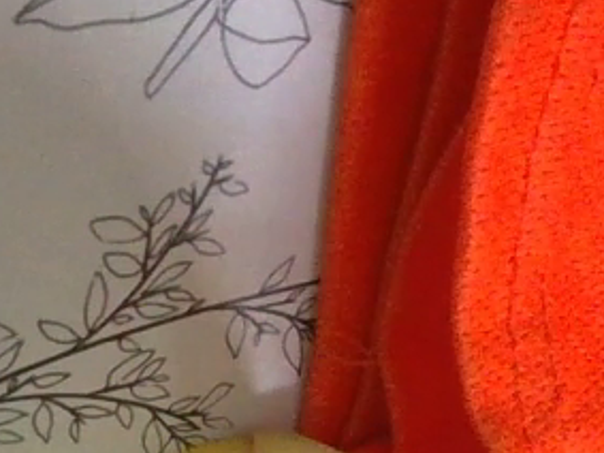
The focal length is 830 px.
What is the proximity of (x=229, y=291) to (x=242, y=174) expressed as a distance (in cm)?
1.3

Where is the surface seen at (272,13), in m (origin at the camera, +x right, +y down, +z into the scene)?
(-0.003, -0.019, 0.073)

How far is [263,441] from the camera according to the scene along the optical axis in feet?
0.290

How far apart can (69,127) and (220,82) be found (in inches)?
0.55

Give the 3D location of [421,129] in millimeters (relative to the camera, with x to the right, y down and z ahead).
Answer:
(12, -10, 83)

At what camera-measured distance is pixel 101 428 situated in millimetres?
82

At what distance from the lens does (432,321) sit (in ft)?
0.277

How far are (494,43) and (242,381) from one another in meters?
0.043

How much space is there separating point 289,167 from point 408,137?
0.012 meters

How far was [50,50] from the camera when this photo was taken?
0.064 m

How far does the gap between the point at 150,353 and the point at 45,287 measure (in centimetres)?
1.4

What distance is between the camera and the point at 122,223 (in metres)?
0.074

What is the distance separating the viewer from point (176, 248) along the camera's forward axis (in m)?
0.078

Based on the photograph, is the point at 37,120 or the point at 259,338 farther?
the point at 259,338

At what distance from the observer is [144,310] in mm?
79

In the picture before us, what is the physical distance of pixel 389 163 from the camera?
8.3 centimetres

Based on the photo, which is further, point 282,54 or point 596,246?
point 596,246

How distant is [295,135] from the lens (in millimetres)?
79

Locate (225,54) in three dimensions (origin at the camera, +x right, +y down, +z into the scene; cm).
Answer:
(-0.7, -1.5, 7.2)
